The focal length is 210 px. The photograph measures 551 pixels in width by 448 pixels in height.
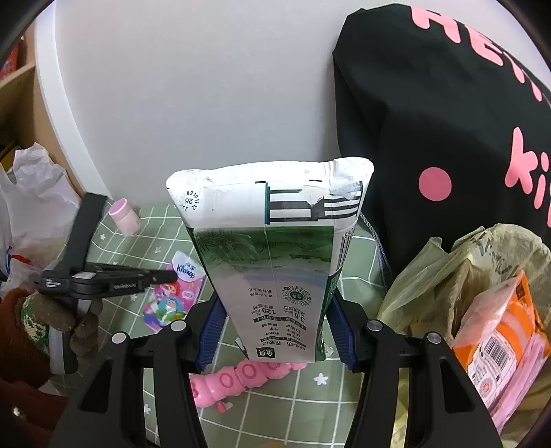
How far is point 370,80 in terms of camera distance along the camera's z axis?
0.509 ft

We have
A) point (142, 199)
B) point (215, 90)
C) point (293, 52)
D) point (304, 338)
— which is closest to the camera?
point (304, 338)

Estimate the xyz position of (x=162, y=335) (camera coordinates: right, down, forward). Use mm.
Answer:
(-44, 40, 67)

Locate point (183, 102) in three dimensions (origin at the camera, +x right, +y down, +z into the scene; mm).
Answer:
(-131, -184, 243)

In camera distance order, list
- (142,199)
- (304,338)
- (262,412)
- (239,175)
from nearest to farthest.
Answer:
(239,175) < (304,338) < (262,412) < (142,199)

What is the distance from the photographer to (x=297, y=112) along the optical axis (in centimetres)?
24.1

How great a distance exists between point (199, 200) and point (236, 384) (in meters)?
0.174

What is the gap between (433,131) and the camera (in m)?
0.131

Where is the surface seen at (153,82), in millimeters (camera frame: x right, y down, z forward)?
(-179, -218, 218)

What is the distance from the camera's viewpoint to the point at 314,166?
0.061 meters

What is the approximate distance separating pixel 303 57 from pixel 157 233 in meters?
0.356

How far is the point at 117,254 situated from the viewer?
0.324 metres

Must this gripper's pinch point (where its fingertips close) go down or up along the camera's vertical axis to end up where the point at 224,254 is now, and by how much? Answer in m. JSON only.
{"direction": "up", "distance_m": 0.029}

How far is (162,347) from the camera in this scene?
0.061 meters

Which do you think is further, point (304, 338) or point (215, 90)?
point (215, 90)

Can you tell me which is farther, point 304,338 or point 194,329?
point 304,338

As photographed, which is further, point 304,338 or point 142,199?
point 142,199

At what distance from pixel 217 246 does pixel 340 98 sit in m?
0.227

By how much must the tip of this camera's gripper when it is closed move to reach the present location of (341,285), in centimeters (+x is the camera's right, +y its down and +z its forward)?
(7.0, 2.1, 8.7)

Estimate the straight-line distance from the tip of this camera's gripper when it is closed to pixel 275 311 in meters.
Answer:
0.036

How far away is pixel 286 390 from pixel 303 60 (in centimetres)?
35.3

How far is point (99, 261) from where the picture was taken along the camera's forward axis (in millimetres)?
320

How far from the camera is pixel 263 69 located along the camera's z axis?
202 millimetres

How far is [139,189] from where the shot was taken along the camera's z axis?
0.381 m

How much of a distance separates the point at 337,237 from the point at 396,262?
0.191 m

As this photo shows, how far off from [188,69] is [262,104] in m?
0.116

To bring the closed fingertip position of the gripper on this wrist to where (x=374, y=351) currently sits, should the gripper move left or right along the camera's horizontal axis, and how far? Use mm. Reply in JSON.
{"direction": "right", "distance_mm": 36}
